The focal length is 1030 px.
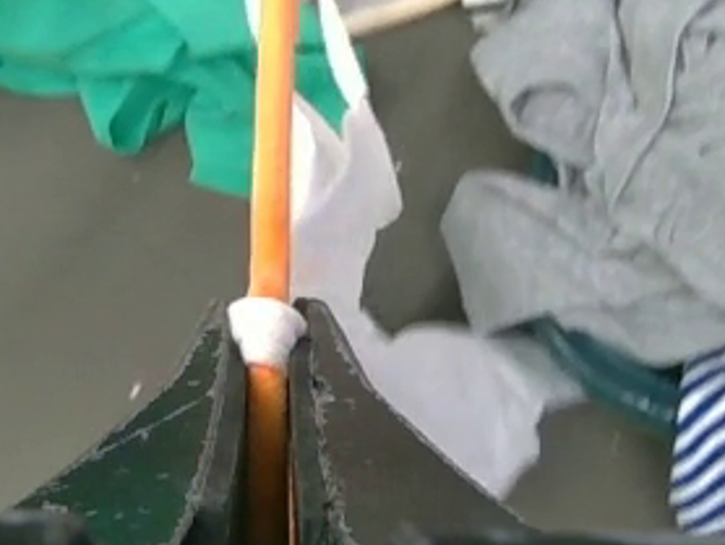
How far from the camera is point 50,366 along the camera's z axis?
545mm

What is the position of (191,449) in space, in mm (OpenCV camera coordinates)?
(-15, 15, 91)

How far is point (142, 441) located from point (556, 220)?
1.260 ft

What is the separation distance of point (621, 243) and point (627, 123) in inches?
2.11

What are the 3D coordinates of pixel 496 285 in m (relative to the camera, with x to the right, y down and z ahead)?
(0.058, 0.005, 0.457)

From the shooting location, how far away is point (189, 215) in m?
0.57

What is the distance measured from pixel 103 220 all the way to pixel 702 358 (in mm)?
321

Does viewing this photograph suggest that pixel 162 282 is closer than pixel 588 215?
No

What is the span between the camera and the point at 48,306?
0.56 metres

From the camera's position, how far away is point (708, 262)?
0.42m

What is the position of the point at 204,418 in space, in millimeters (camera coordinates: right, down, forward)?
(-15, 14, 98)

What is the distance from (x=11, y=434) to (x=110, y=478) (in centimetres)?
48.4

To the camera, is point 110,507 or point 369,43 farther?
point 369,43

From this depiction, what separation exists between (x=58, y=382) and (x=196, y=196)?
0.411 ft

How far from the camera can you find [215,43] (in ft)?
1.75

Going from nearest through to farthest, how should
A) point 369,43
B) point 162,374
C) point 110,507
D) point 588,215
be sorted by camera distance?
1. point 110,507
2. point 588,215
3. point 162,374
4. point 369,43

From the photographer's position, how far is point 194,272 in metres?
0.56

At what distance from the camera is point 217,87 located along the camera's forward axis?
1.810ft

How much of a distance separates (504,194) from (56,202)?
26.2 centimetres

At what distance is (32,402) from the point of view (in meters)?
0.54

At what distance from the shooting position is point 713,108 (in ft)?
1.39

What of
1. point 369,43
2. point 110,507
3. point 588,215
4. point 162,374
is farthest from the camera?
point 369,43
